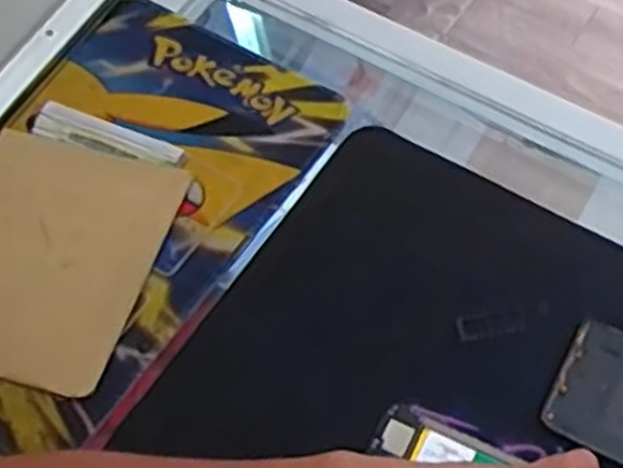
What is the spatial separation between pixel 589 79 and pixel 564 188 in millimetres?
1055

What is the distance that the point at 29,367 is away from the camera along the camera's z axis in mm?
525

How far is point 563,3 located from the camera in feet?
6.102

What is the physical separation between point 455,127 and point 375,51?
0.204 metres

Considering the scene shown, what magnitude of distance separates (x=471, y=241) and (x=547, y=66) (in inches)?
55.33

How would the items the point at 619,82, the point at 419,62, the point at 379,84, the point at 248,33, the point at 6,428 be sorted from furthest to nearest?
1. the point at 619,82
2. the point at 379,84
3. the point at 248,33
4. the point at 419,62
5. the point at 6,428

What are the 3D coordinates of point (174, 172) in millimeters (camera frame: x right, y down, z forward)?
(-88, -40, 573)

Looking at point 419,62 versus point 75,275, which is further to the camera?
point 419,62

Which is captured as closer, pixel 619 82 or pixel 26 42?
pixel 26 42

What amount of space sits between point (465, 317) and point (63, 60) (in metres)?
0.342

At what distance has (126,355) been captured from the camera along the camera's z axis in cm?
52.1

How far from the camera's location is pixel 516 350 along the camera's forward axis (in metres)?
0.487

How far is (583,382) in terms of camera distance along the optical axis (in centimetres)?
46.9

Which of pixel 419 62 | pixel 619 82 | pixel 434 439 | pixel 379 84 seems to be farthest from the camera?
pixel 619 82

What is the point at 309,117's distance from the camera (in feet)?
1.927

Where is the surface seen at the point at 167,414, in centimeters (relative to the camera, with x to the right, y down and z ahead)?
(-8.0, 10.1, 49.8)

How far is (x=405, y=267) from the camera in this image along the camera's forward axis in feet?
1.692

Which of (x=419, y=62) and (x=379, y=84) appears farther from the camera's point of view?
(x=379, y=84)

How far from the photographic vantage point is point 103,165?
1.883ft

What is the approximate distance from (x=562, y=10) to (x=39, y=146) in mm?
1521

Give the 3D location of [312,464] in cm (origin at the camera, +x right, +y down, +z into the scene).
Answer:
(0.1, 10.7, 40.6)

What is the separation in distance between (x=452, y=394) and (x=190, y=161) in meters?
0.231

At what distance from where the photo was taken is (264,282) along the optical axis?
52.8 cm
